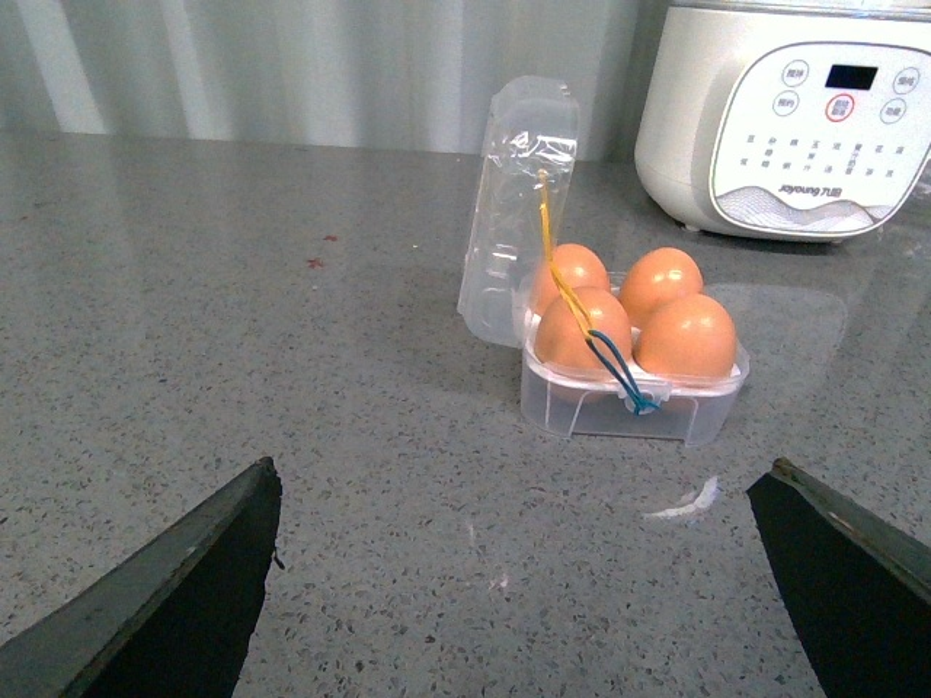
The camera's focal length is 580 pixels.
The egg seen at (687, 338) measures 4.0 centimeters across.
